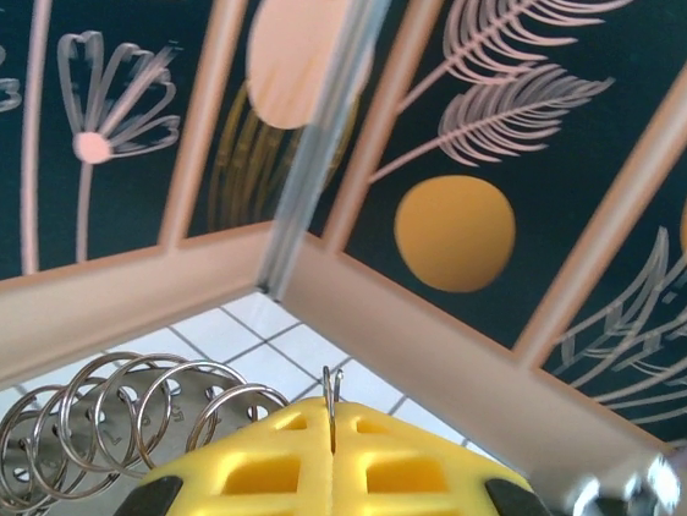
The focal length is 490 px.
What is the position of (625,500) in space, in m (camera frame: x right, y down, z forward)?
(0.135, 0.117, 0.238)

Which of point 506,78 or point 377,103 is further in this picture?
point 377,103

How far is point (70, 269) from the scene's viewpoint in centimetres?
51.0

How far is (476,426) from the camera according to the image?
0.768 meters

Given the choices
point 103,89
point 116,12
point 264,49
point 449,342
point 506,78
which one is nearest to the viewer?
point 116,12

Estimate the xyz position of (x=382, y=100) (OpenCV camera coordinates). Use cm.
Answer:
(5.8, -24.0, 73.8)

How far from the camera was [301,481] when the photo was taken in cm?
6.5

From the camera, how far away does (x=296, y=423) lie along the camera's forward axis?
82 mm

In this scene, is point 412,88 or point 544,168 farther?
point 412,88

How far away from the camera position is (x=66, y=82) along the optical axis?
40.7cm

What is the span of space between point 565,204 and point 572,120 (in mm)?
108

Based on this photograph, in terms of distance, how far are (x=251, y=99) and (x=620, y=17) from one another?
45.7cm

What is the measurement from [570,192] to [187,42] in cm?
50.3

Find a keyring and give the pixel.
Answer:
(119, 423)

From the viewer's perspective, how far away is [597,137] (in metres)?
0.614

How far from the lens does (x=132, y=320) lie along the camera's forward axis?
2.069 feet

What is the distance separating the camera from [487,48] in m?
0.652

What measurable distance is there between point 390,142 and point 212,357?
411mm
